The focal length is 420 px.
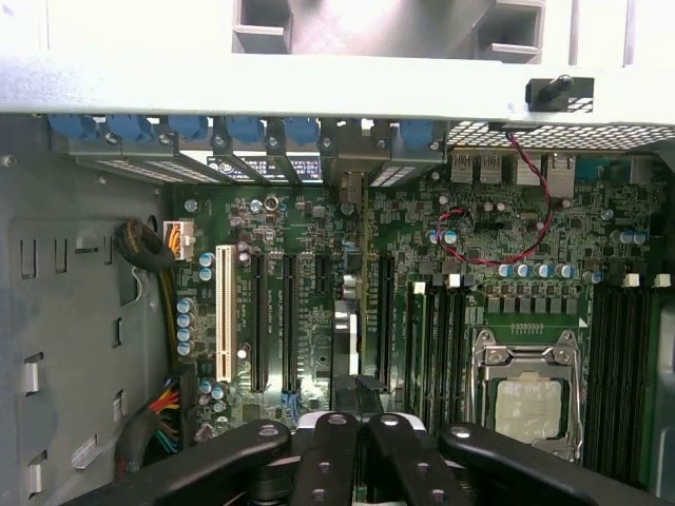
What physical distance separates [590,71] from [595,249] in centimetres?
18.9

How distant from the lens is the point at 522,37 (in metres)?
0.254

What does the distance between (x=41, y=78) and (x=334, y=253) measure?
0.182 metres

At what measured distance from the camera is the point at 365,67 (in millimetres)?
116

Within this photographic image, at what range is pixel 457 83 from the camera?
11.6 cm

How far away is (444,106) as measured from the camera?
0.383ft

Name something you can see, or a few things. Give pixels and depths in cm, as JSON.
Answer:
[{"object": "processor socket", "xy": [533, 401], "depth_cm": 27.2}, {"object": "gpu", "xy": [350, 337], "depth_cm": 20.1}]

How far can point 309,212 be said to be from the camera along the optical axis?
26.6cm

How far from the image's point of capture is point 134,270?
22.0cm

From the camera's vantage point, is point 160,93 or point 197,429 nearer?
point 160,93

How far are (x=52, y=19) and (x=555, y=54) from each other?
1.124 ft

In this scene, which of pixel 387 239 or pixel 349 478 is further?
pixel 387 239

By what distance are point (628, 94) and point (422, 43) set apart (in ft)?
0.620

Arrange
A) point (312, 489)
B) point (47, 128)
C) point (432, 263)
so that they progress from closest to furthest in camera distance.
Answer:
point (312, 489)
point (47, 128)
point (432, 263)

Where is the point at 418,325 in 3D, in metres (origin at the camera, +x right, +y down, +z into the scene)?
(0.053, 0.044, 0.271)

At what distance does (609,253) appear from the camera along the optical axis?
0.895ft

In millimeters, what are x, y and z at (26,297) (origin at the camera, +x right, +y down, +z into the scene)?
(-111, 14, 147)

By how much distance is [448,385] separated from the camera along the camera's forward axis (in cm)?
27.5
